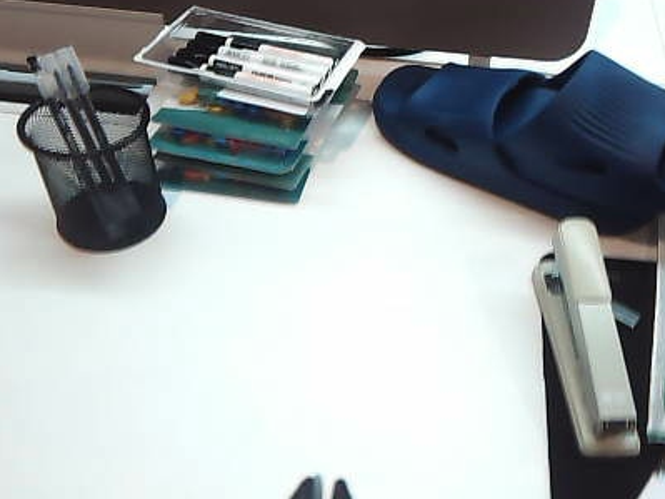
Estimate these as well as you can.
- longest dimension the dark cup at 102,184
Give it in mm. Leave out the unit.
= 108
- Depth reading at the dark cup at 102,184, in mm? Leave out the unit.
= 553
